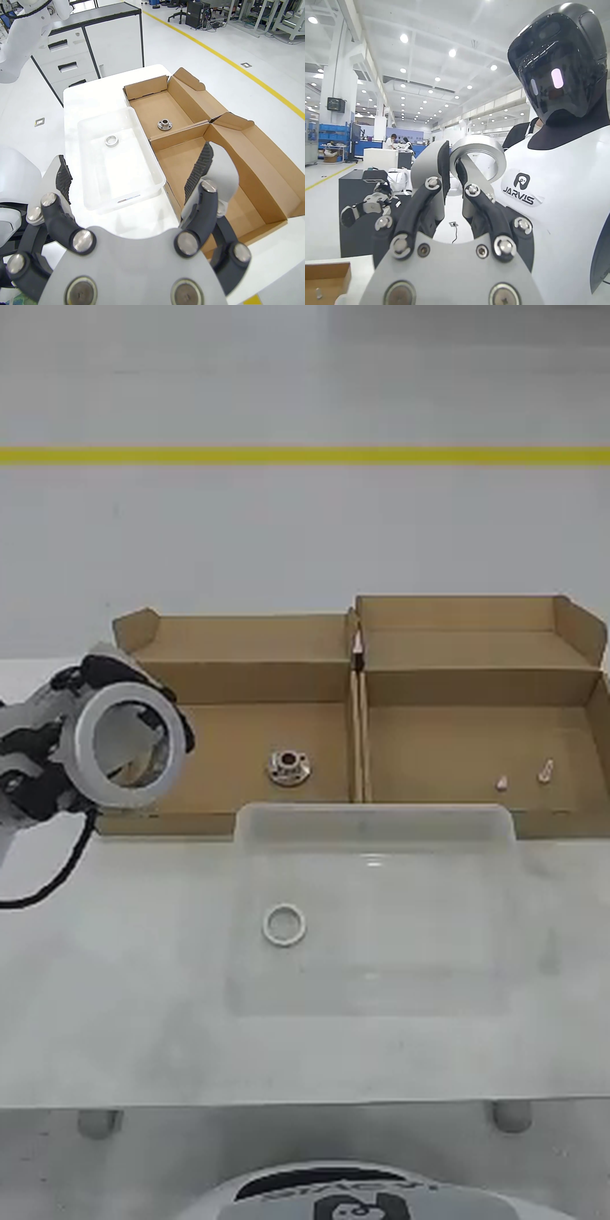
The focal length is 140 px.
The distance from the camera to the hub at (164, 125) is 20.9 in.
The camera sees the tray at (148, 144) at a depth of 15.3 in.
The z-distance from the camera to pixel (210, 156) is 3.5 in.
Given pixel (31, 221) and pixel (214, 51), the farther one from the lens is pixel (214, 51).
